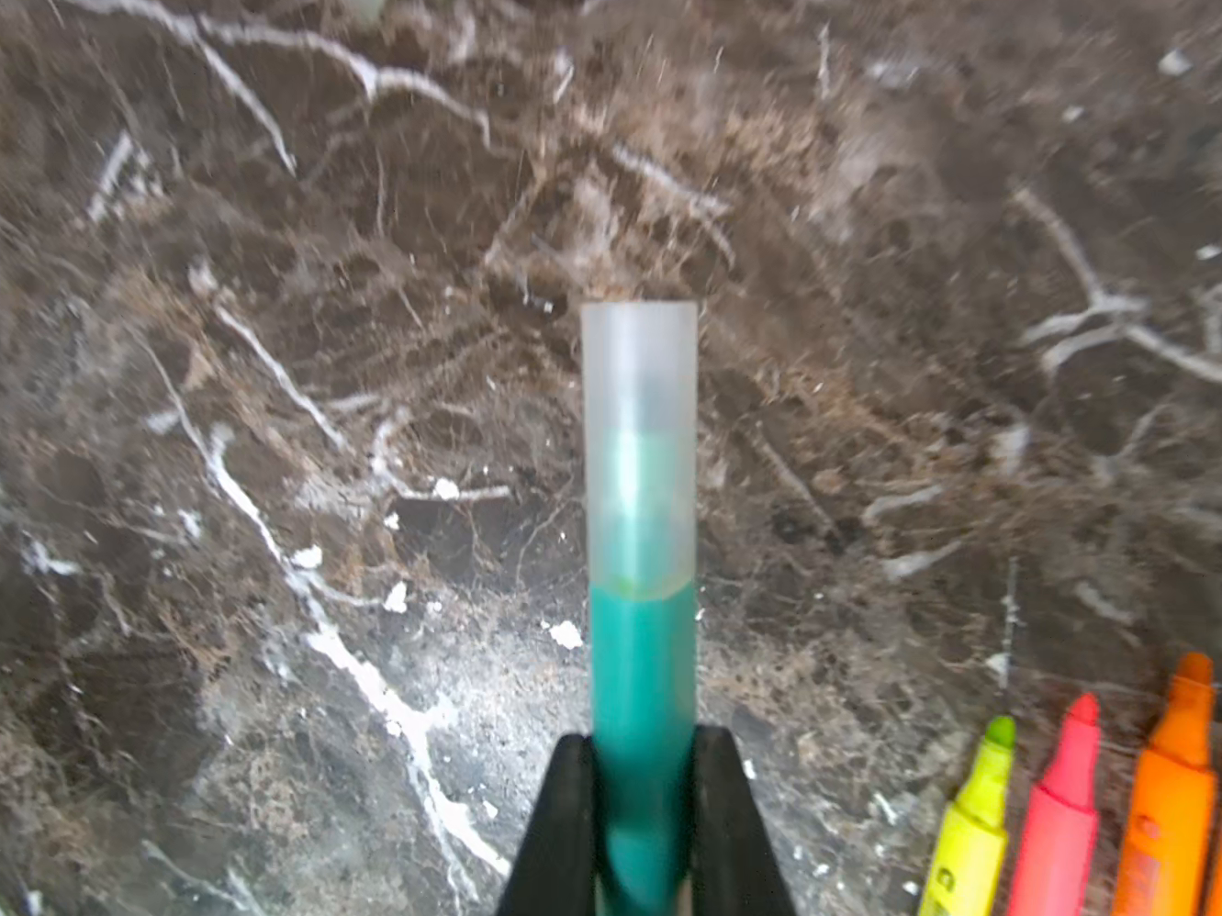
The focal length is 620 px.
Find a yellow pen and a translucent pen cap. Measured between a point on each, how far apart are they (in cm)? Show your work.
Yellow pen: at (974, 838), depth: about 16.2 cm
Translucent pen cap: at (638, 337), depth: about 7.5 cm
Difference in the image plane: about 14.3 cm
Depth difference = 16.2 - 7.5 = 8.7 cm
Distance = sqrt(difference in the image plane^2 + depth difference^2) = sqrt(14.3^2 + 8.7^2) = 16.7 cm
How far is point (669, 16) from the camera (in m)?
0.23
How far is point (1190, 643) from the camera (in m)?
0.17
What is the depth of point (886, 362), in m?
0.19
